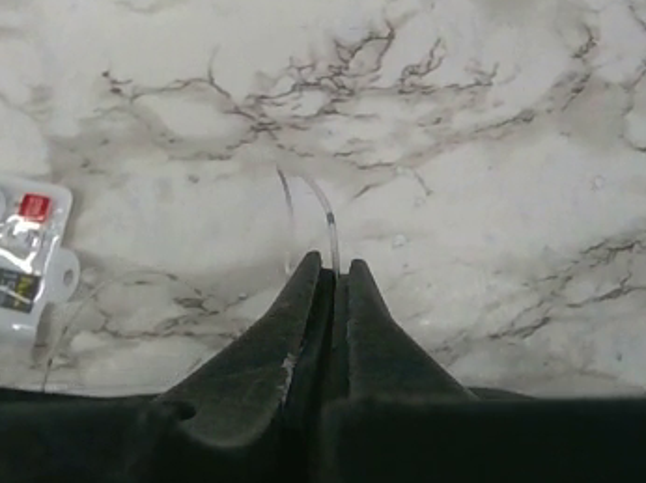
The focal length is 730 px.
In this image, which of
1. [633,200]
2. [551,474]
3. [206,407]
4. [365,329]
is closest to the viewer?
[551,474]

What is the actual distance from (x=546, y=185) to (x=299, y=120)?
0.13 m

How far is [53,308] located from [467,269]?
0.20 metres

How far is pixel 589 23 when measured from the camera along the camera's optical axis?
14.36 inches

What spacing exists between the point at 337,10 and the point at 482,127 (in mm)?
97

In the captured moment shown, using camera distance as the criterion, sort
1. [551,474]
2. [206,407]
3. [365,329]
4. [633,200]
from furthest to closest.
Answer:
[633,200] → [365,329] → [206,407] → [551,474]

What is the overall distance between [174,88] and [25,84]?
3.00 inches

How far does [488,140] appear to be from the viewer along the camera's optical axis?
1.185 feet

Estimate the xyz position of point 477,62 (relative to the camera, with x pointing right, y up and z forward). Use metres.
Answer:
(0.079, 0.092, 0.366)

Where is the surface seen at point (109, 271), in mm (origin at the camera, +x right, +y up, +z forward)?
(-103, -14, 364)

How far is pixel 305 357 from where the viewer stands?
0.10m

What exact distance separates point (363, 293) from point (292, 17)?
0.28 m

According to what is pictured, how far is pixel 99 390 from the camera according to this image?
35.8cm

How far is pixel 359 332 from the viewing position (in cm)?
10.4

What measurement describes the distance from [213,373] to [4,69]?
0.34 metres

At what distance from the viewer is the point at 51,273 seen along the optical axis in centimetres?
35.9

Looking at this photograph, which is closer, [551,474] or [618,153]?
[551,474]

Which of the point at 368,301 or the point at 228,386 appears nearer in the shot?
the point at 228,386

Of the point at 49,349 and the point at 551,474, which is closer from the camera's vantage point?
the point at 551,474

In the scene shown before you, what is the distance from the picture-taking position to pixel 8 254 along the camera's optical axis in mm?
361

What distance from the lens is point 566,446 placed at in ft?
0.11

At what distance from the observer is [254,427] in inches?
2.75

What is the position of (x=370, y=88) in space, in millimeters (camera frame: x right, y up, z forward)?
(24, 78, 367)
